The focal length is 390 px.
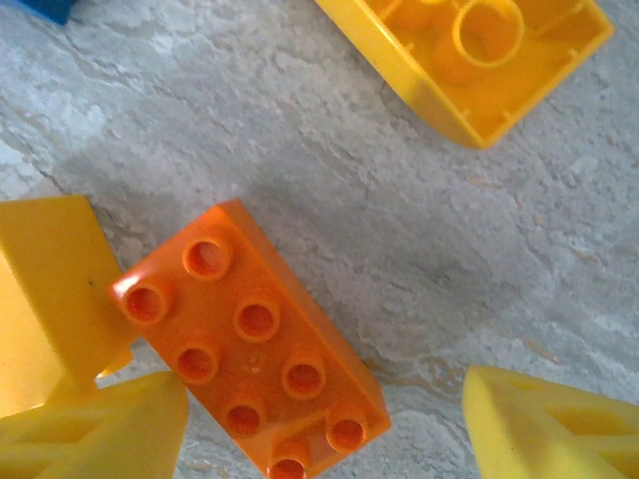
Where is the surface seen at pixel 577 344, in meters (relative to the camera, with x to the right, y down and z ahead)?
(0.070, 0.029, 0.106)

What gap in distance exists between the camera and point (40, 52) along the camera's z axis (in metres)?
0.09

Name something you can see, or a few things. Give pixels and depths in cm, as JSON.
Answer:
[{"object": "upside-down yellow brick", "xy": [468, 60], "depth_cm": 7.3}, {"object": "orange eight-stud brick", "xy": [250, 349], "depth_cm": 8.3}]

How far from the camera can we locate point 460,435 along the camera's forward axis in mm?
109

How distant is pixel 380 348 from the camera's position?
0.10 metres

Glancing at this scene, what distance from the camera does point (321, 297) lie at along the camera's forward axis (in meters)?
0.10

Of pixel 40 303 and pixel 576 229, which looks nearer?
pixel 40 303

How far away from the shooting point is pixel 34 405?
3.00 inches

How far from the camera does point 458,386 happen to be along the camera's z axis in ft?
0.35

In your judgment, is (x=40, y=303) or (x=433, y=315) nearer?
(x=40, y=303)

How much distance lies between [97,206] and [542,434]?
0.11 m

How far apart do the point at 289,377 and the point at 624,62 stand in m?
0.11

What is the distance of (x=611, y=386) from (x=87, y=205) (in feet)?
0.49

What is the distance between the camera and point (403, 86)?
8.3cm

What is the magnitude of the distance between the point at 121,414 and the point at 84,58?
8.0 cm

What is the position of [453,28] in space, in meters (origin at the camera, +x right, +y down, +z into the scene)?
(0.025, -0.039, 0.072)

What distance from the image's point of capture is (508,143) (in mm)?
96
